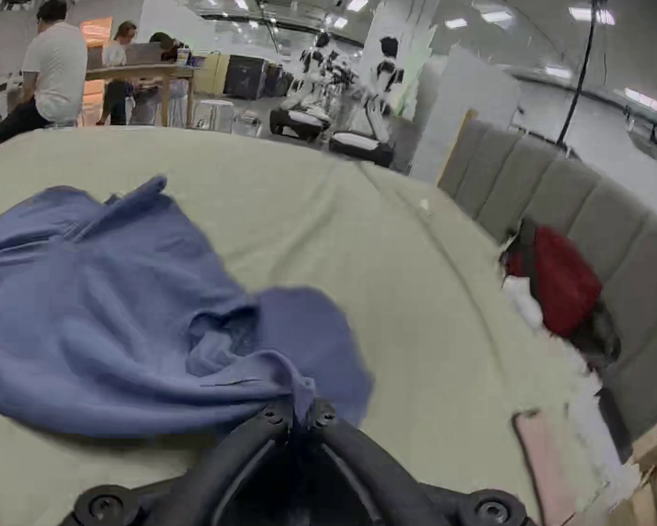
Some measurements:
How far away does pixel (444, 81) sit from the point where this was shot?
around 7.6 feet
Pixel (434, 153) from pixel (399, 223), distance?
around 8.9 feet
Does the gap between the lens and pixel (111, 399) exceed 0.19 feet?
yep
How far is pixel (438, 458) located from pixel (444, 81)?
around 10.6 feet
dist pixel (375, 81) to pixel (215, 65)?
around 19.4 feet
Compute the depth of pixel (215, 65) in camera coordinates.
around 18.3 feet
